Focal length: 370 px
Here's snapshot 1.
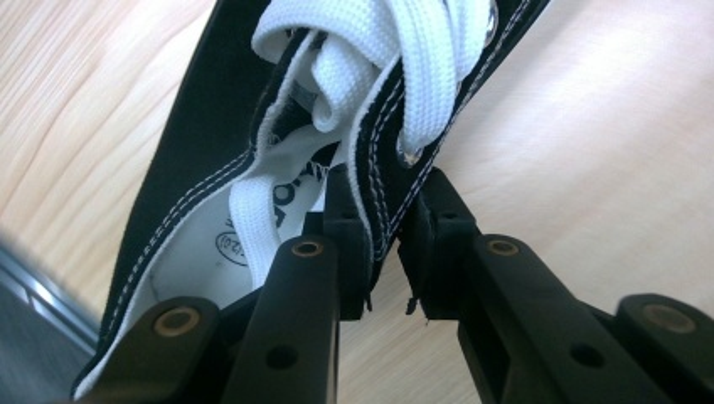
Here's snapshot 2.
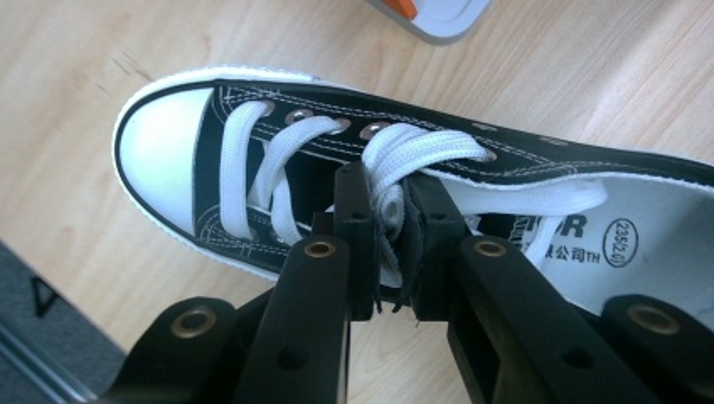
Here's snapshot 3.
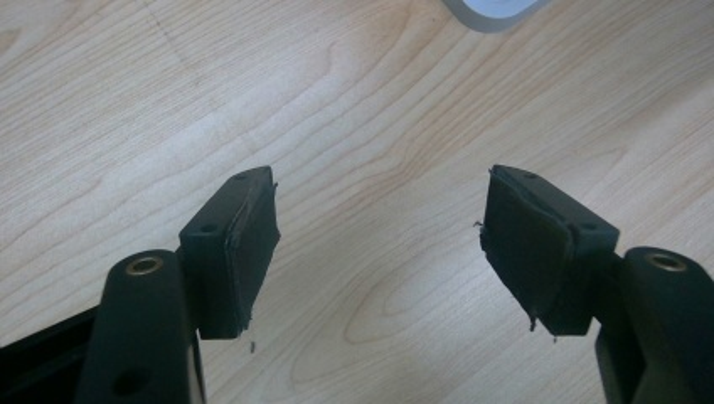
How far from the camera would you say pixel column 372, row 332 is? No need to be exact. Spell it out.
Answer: seventeen centimetres
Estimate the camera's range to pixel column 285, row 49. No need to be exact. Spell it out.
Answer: nineteen centimetres
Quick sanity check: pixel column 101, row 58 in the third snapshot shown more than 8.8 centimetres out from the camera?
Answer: yes
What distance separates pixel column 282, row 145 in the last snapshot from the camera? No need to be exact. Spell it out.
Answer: nineteen centimetres
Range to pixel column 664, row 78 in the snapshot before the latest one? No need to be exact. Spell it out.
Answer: twenty-two centimetres
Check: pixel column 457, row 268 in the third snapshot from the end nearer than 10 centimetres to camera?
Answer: yes
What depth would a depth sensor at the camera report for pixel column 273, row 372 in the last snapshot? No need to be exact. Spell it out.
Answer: seventeen centimetres
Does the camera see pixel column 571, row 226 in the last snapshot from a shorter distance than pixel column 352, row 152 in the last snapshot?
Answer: yes
